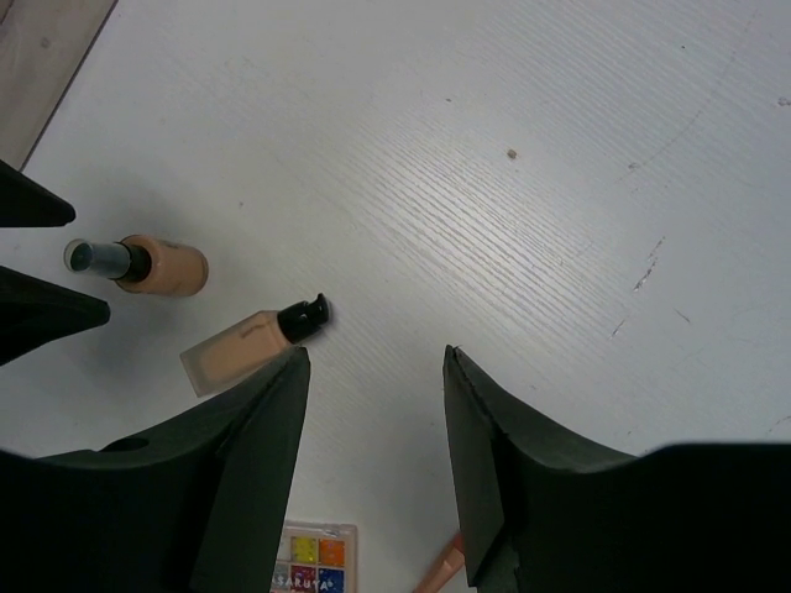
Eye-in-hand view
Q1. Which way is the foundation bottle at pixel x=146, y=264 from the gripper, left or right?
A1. Left for the foundation bottle at pixel x=146, y=264.

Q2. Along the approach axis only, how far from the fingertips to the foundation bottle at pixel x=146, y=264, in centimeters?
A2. The foundation bottle at pixel x=146, y=264: 11.8 centimeters.

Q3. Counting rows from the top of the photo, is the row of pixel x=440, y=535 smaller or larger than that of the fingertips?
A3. The row number is larger for pixel x=440, y=535.

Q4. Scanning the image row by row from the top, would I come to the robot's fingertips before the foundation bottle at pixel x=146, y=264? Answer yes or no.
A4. No.

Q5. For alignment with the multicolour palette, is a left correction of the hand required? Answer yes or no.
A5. Yes.

